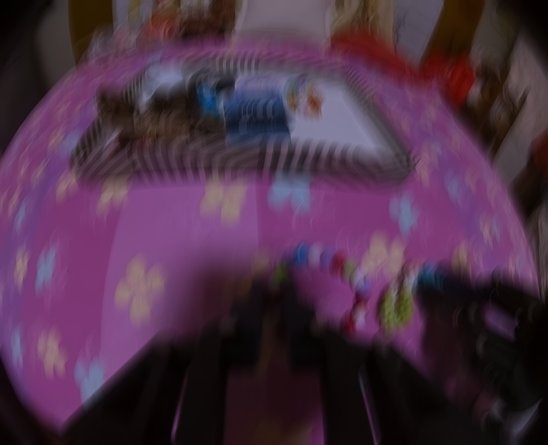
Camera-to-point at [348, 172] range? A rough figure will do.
The camera is 167 mm from the point at [348, 172].
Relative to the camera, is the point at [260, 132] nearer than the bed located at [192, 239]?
No
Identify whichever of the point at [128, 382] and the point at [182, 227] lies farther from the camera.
The point at [182, 227] is more distant.
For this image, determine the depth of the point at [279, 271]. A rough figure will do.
132 mm.
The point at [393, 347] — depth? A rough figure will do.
Estimated at 62 mm.
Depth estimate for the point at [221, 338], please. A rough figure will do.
About 72 mm.
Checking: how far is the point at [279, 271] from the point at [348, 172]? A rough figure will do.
roughly 102 mm
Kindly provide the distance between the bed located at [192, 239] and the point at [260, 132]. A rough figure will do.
About 119 mm apart.
